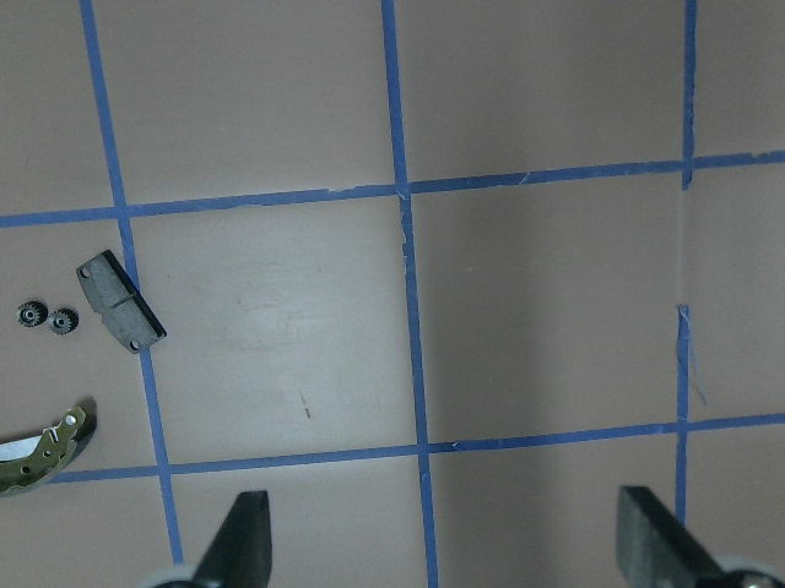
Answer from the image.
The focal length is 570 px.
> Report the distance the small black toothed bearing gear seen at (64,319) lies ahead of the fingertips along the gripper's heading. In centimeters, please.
33.2 cm
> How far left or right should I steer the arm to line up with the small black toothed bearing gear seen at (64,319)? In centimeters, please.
30.2 cm left
